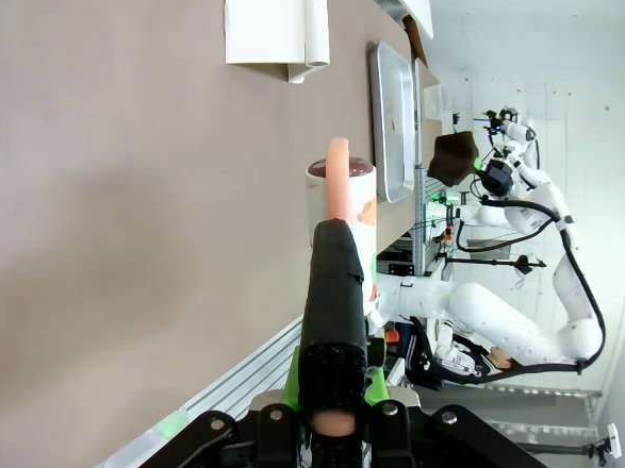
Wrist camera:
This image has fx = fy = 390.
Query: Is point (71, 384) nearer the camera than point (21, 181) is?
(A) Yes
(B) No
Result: (B) No
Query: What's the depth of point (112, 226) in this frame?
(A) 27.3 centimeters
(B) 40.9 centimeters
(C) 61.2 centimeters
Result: (A) 27.3 centimeters
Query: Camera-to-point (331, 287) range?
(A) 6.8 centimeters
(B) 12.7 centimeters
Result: (B) 12.7 centimeters
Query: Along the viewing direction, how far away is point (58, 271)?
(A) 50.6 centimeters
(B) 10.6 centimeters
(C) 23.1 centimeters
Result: (C) 23.1 centimeters
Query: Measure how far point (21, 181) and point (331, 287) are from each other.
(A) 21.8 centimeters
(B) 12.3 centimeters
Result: (A) 21.8 centimeters
